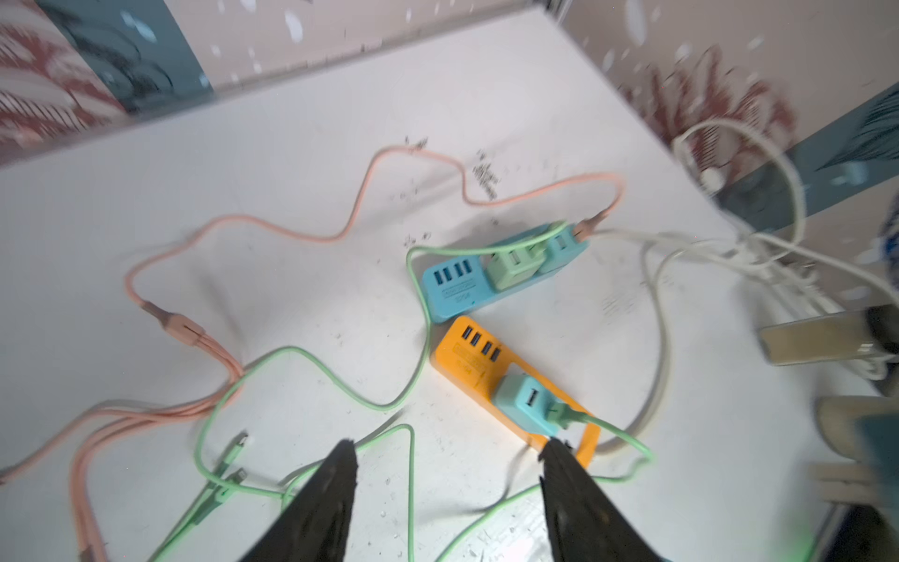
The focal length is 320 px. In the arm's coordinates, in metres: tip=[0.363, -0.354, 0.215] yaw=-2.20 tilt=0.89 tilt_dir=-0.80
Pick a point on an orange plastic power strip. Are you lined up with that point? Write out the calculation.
Orange plastic power strip: pixel (475, 369)
Spot straight below the gripper: (400, 431)
Error right in the picture ~ 0.061 m
Error up in the picture ~ 0.047 m
Picture right, in the arm's axes = (cos(yaw), sin(yaw)) = (cos(-2.20), sin(-2.20)) = (-0.589, -0.808)
Picture up, in the arm's axes = (-sin(yaw), cos(yaw)) = (0.808, -0.589)
Move = error right * picture right + error up * picture up = 0.061 * (-0.589, -0.808) + 0.047 * (0.808, -0.589) = (0.002, -0.077) m
Target = tip + move = (0.363, -0.354) + (0.002, -0.077) = (0.365, -0.431) m
Length of the move = sqrt(0.002**2 + (-0.077)**2) = 0.077 m
Lined up (within 0.02 m)? 0.077 >= 0.02, so no
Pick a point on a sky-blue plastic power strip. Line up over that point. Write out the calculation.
Sky-blue plastic power strip: pixel (457, 285)
Spot straight below the gripper: (400, 431)
Error right in the picture ~ 0.045 m
Error up in the picture ~ 0.118 m
Picture right, in the arm's axes = (cos(yaw), sin(yaw)) = (cos(-2.20), sin(-2.20)) = (-0.589, -0.808)
Picture up, in the arm's axes = (-sin(yaw), cos(yaw)) = (0.808, -0.589)
Move = error right * picture right + error up * picture up = 0.045 * (-0.589, -0.808) + 0.118 * (0.808, -0.589) = (0.069, -0.106) m
Target = tip + move = (0.363, -0.354) + (0.069, -0.106) = (0.432, -0.460) m
Length of the move = sqrt(0.069**2 + (-0.106)**2) = 0.126 m
Lined up before the move (within 0.02 m)? 0.126 >= 0.02, so no
